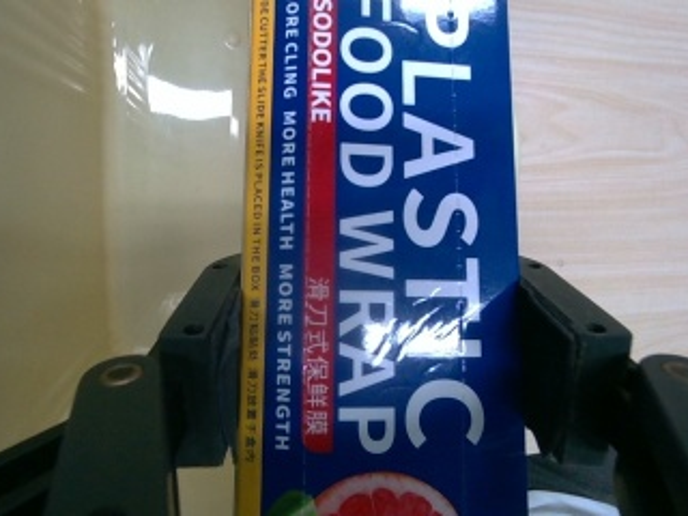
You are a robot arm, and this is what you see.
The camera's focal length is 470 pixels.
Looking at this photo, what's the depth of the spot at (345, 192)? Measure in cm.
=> Approx. 9.0cm.
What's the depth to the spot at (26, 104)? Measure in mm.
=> Approx. 161mm.
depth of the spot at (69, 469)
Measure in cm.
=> Approx. 4.9cm.
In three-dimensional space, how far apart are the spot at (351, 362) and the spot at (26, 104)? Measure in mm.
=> Approx. 156mm.
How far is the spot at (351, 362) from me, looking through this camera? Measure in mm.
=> Approx. 85mm.
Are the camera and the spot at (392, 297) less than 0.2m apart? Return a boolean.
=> True
